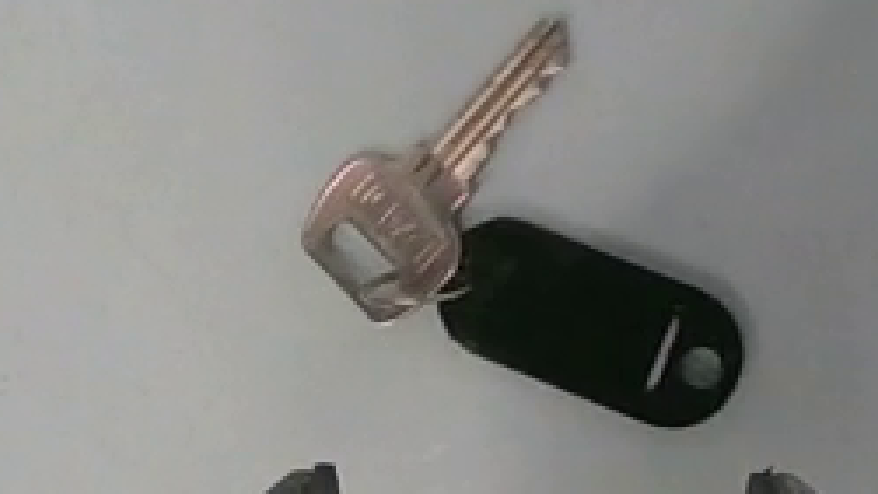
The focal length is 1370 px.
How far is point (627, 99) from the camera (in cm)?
20.7
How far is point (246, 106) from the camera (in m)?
0.22
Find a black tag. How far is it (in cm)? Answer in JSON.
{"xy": [610, 331], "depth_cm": 21.0}
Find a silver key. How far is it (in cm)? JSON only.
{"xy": [383, 218], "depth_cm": 21.7}
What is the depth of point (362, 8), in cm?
21.4
